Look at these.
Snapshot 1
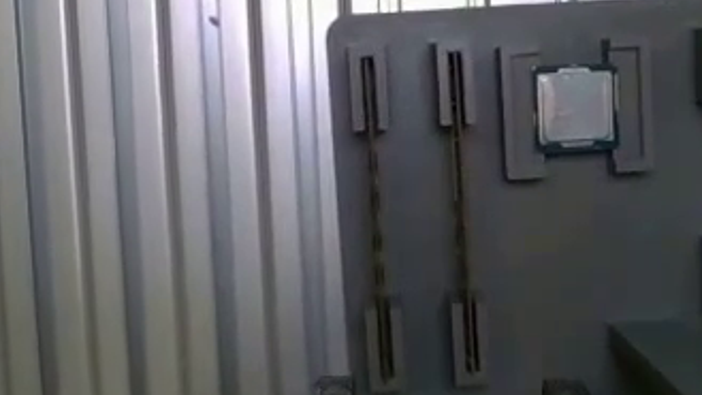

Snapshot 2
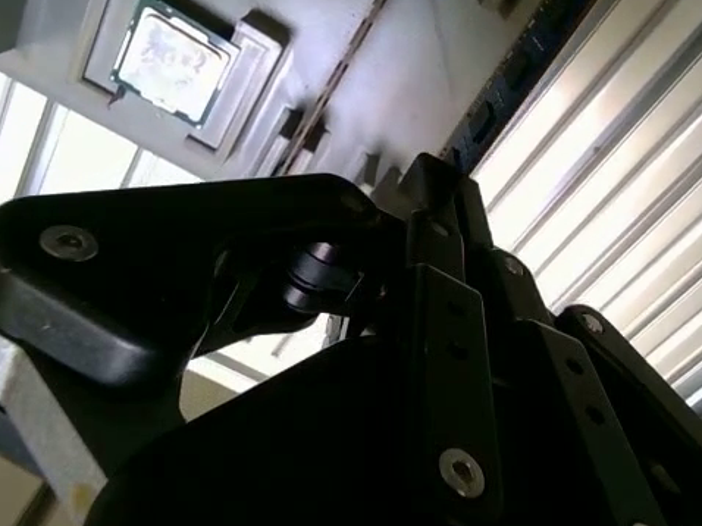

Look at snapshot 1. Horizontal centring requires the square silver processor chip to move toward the left.
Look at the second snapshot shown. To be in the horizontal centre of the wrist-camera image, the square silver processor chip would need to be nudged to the right.
